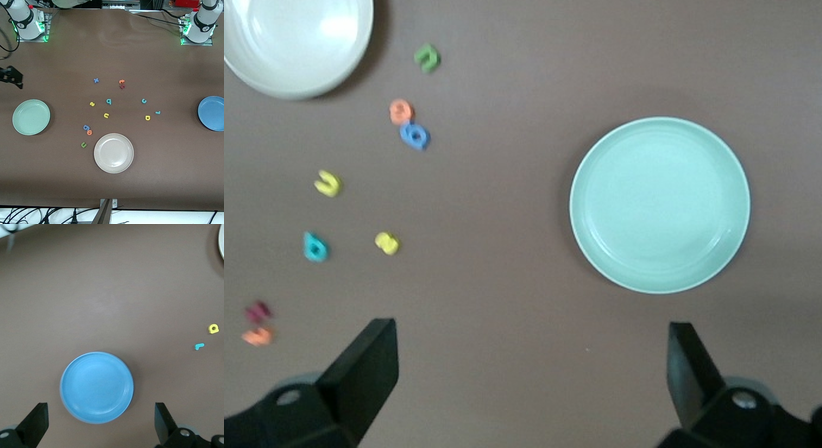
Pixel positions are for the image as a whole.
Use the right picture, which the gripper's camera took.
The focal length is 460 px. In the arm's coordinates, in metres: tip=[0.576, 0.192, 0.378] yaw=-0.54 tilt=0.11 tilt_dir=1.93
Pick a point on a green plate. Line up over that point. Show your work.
Green plate: at (659, 204)
Where the gripper would land: (582, 200)
Gap right in the picture ≈ 0.089 m
Gap up in the picture ≈ -0.006 m
Picture right, in the arm's axes = (cos(yaw), sin(yaw)) = (cos(-0.54), sin(-0.54)) = (0.858, -0.514)
Picture up, in the arm's axes = (-sin(yaw), cos(yaw)) = (0.514, 0.858)
Move = gap right × picture right + gap up × picture up = 0.089 × (0.858, -0.514) + (-0.006) × (0.514, 0.858) = (0.073, -0.051) m
Target = tip + move = (0.576, 0.192) + (0.073, -0.051) = (0.649, 0.141) m
Distance to move = √(0.073² + (-0.051)²) = 0.089 m
Already lined up (within 0.02 m)? 0.089 ≥ 0.02, so no
